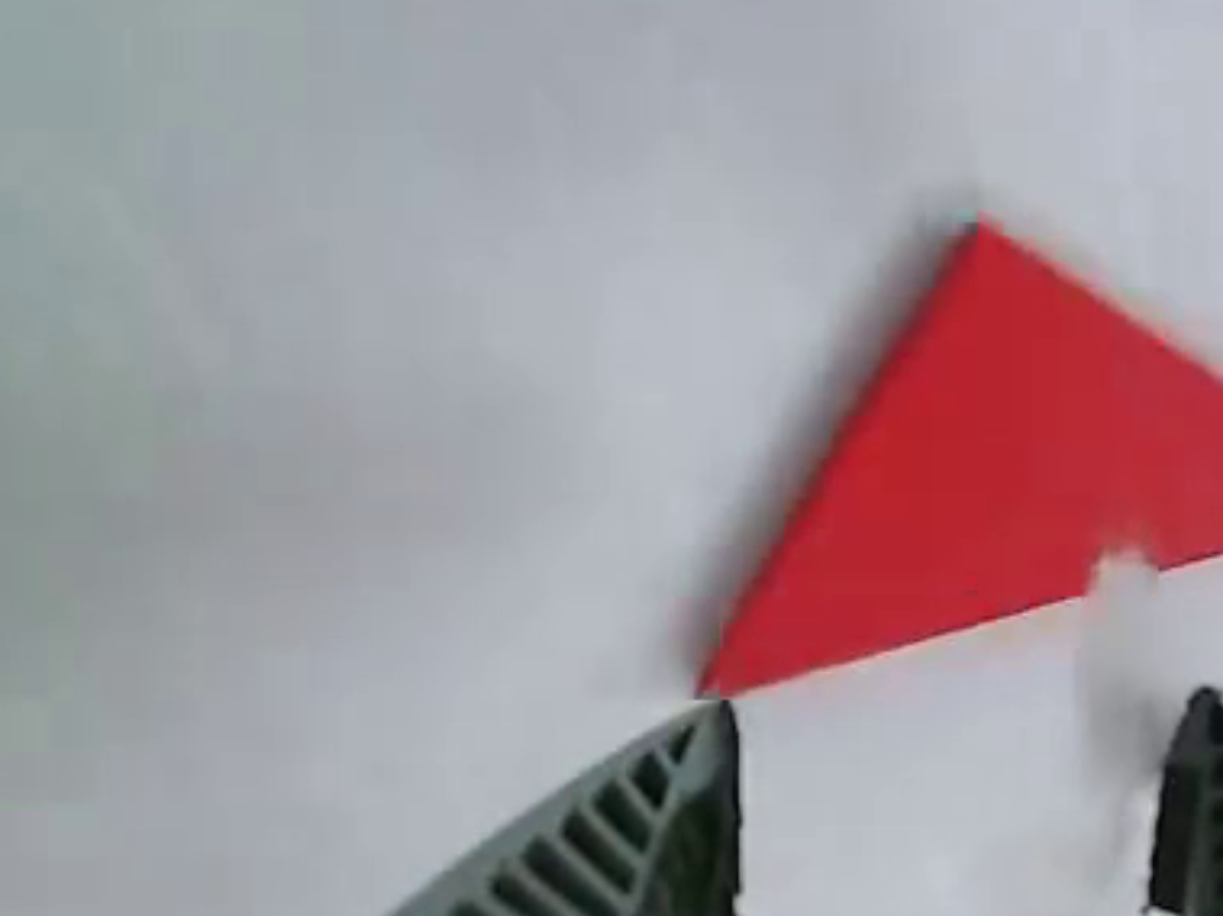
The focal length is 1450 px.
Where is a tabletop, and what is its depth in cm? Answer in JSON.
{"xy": [279, 108], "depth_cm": 17.3}
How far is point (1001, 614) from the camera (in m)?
0.183
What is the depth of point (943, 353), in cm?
17.9
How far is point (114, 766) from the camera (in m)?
0.179
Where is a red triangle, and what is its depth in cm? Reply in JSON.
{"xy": [1034, 478], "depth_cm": 18.1}
